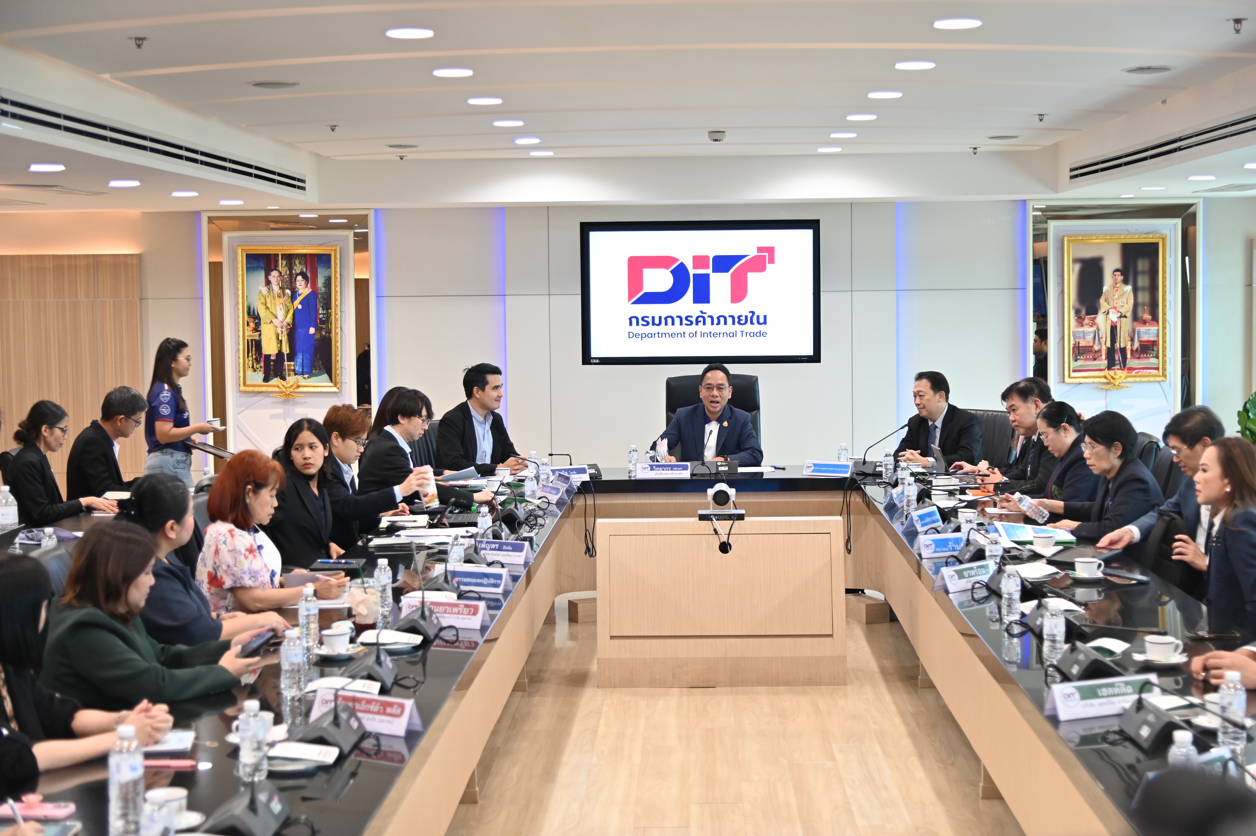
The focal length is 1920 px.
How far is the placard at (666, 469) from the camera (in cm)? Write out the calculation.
Edges: (635, 470), (690, 470)
True span ≈ 29.0 cm
Span in pixels = 690 − 635 = 55 px
Depth = focal length × true span ÷ span in pixels = 1920 × 29.0 ÷ 55 = 1012.4 cm
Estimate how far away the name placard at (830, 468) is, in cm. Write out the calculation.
Edges: (803, 468), (851, 470)
True span ≈ 25.6 cm
Span in pixels = √((851 − 803)² + (470 − 468)²) = 48 px
Depth = focal length × true span ÷ span in pixels = 1920 × 25.6 ÷ 48 = 1024.0 cm
